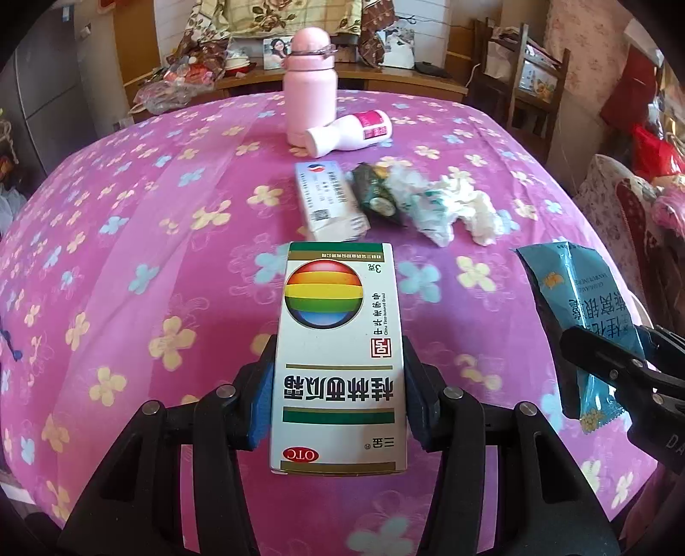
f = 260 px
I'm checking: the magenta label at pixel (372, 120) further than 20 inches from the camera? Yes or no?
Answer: No
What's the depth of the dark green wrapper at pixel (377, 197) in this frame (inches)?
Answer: 8.1
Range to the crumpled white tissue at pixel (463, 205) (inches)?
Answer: 8.7
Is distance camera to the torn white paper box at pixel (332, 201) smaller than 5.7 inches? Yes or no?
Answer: No
